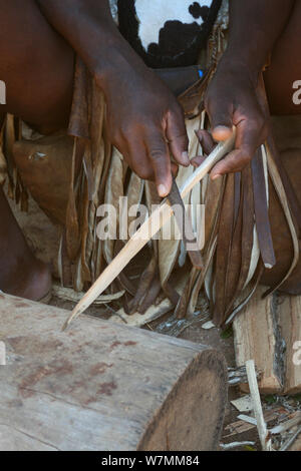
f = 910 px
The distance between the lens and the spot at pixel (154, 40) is 1.26 m.
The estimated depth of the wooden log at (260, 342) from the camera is 1.24 m.
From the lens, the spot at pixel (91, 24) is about 1.16 m away.
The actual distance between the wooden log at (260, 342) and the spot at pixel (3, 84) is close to 0.49 m.
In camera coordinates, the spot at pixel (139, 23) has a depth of 1.25 m.
